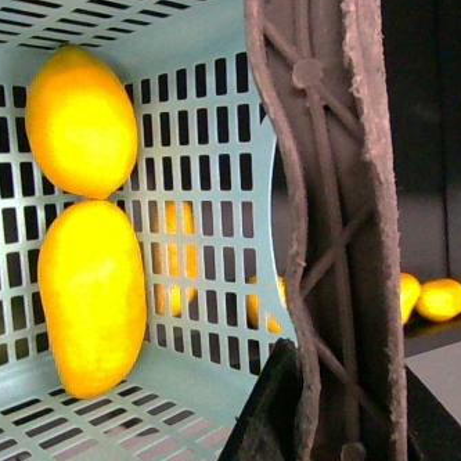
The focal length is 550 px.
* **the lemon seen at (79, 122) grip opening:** 2 in
